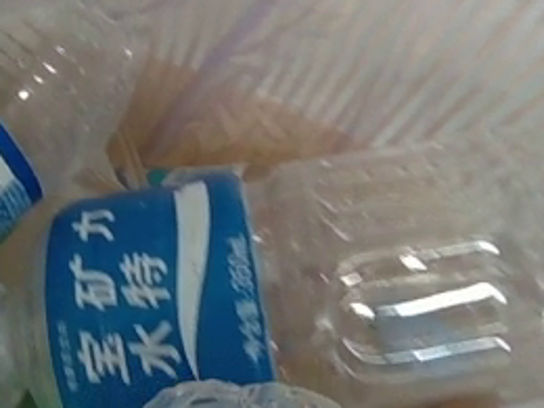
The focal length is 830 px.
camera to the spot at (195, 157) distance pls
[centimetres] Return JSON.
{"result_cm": 27.5}
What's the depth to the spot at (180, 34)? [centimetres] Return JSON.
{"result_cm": 22.5}
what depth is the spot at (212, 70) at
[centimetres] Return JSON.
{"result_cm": 23.7}
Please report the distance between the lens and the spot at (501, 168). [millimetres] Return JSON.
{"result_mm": 217}
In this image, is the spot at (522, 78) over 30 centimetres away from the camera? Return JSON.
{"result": false}
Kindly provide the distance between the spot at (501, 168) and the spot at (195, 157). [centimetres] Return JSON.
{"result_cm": 10.2}
